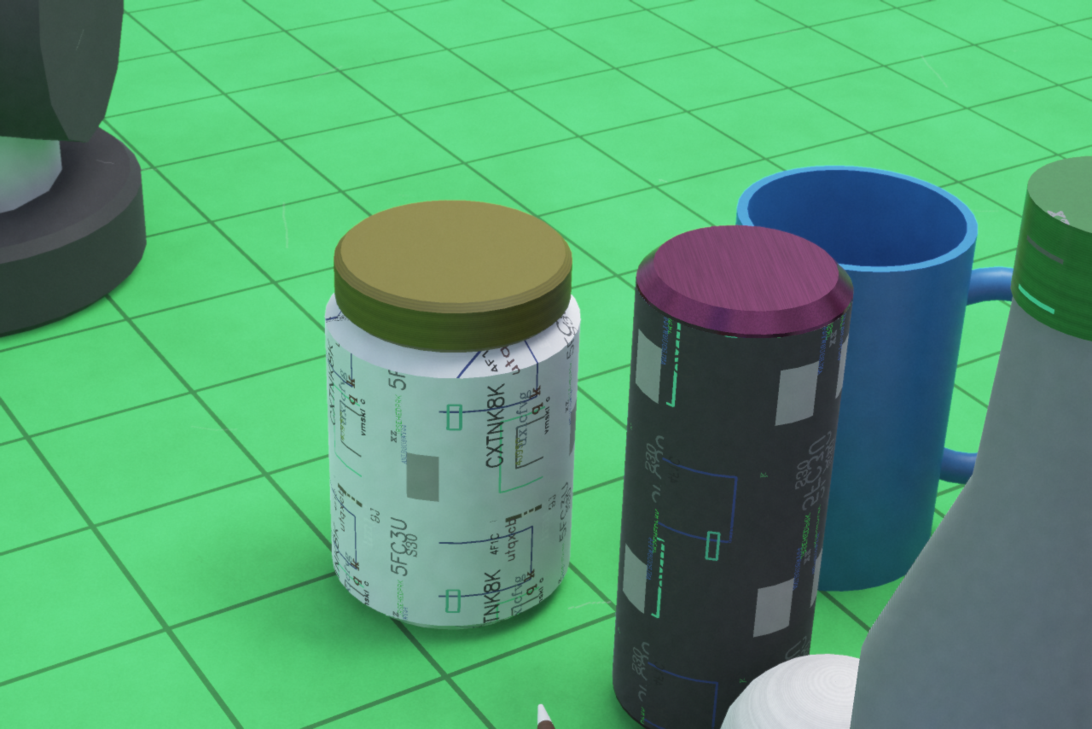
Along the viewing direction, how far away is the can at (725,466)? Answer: 481 mm
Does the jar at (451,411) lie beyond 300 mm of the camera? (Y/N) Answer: Y
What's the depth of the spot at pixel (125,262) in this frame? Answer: 739 mm
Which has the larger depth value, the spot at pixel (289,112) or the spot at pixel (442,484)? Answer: the spot at pixel (289,112)
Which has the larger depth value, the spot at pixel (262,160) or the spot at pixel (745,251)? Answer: the spot at pixel (262,160)
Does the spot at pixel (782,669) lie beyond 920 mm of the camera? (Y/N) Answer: N
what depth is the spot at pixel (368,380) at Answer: 532 mm
